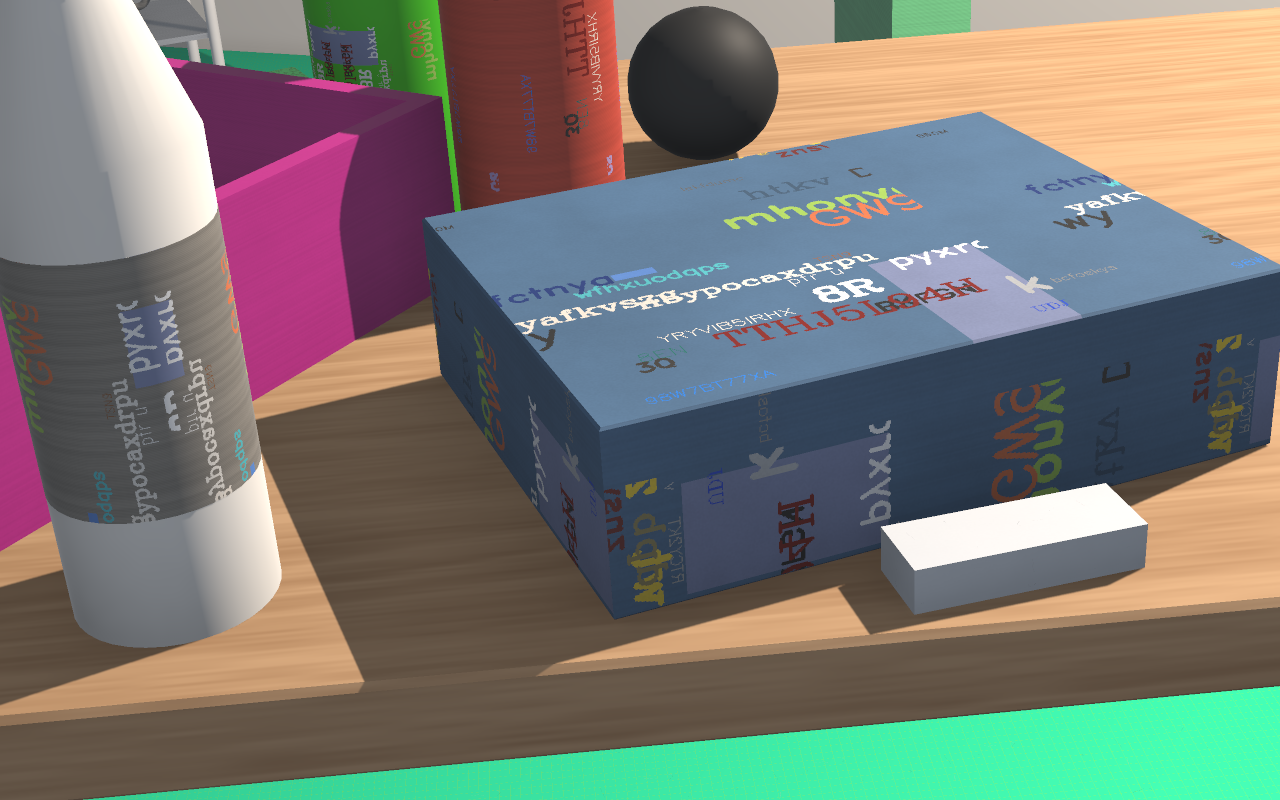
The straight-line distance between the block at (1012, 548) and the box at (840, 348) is 3 inches.
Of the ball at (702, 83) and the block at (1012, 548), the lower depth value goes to the block.
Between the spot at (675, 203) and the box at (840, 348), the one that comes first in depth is the box at (840, 348).
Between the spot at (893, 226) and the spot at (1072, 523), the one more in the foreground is the spot at (1072, 523).
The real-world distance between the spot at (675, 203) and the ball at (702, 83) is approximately 7 inches.
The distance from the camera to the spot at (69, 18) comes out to 17 inches.
